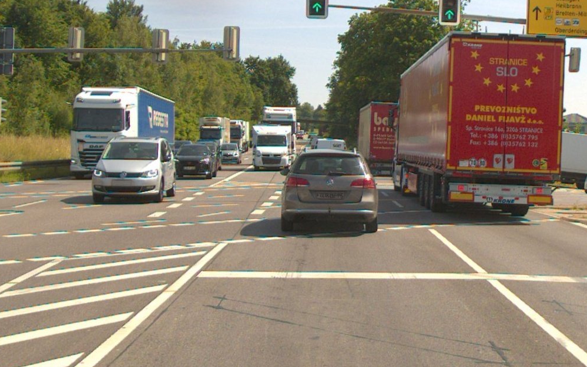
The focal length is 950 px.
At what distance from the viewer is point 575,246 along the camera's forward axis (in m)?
15.4

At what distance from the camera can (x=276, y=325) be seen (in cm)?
831

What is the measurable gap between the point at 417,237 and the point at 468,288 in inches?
227

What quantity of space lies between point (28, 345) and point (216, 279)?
12.5 feet

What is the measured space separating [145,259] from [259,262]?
5.09ft

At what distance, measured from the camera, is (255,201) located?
26128 millimetres

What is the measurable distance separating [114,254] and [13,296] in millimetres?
3674

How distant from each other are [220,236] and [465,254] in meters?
4.52

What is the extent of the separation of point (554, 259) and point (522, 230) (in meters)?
4.95

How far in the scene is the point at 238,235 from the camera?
1626cm

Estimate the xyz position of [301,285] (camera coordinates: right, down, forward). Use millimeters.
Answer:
(89, 1077, 10563)

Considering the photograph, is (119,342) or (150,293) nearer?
(119,342)

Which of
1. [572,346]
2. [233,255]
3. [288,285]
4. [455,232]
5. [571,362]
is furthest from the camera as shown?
[455,232]

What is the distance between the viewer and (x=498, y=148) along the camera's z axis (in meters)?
20.2

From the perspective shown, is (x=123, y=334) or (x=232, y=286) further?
(x=232, y=286)

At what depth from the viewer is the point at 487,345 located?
292 inches

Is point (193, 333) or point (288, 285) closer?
point (193, 333)

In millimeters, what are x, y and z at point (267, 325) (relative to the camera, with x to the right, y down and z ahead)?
(-223, 1163, 8266)

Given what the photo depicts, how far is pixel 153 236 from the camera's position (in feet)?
54.6

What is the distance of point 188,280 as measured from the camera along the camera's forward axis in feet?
36.3

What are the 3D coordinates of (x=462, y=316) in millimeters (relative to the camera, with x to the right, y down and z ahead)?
(1563, 1179, 8767)

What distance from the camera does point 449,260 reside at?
512 inches

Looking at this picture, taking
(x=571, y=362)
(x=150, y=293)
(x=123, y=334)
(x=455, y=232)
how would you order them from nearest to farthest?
(x=571, y=362) < (x=123, y=334) < (x=150, y=293) < (x=455, y=232)
